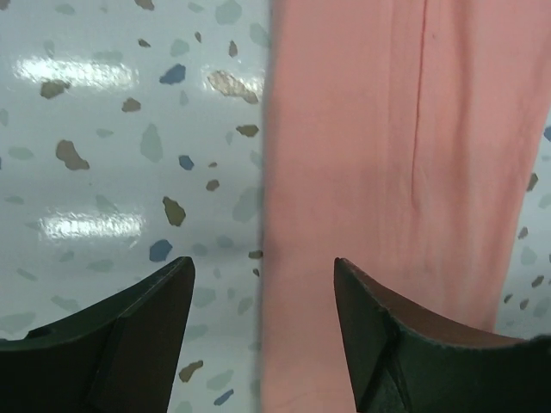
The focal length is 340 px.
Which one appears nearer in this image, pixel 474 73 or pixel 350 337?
pixel 350 337

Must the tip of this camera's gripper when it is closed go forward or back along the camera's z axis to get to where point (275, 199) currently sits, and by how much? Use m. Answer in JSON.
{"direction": "forward", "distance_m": 0.065}

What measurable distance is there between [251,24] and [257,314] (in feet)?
0.599

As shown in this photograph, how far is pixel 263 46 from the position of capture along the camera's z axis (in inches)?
7.69

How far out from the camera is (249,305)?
0.227 metres

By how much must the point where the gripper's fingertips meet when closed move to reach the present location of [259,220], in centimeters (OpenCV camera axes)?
(-0.6, -1.7, 6.9)

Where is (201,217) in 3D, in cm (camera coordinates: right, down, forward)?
(-4.9, 0.5, 20.7)

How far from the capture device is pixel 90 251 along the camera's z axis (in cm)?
19.6

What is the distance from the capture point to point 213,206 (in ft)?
0.681

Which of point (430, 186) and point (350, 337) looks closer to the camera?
point (350, 337)

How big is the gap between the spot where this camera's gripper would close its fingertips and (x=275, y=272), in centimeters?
7.5

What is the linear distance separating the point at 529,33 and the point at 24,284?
362 mm

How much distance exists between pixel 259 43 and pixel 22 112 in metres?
0.133

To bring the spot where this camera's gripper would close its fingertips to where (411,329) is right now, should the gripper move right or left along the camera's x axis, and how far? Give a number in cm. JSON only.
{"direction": "right", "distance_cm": 3.7}

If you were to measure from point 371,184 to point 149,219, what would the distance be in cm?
14.3

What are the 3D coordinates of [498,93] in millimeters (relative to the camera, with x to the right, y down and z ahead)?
(152, -81, 233)

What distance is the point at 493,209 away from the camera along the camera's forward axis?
10.04 inches

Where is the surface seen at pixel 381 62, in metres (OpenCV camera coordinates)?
(0.063, -0.092, 0.209)

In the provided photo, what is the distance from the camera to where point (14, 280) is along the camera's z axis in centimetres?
18.9

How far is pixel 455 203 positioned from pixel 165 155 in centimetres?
20.2

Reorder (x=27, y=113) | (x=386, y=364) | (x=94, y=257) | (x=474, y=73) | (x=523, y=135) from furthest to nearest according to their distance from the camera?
(x=523, y=135), (x=474, y=73), (x=94, y=257), (x=27, y=113), (x=386, y=364)

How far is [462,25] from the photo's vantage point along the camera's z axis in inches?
8.53

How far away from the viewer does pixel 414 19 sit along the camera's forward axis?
208 mm

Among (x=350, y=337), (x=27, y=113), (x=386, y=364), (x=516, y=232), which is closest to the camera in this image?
(x=386, y=364)

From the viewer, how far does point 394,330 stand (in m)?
0.074

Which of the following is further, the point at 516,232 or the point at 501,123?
the point at 516,232

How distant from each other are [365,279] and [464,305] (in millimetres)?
204
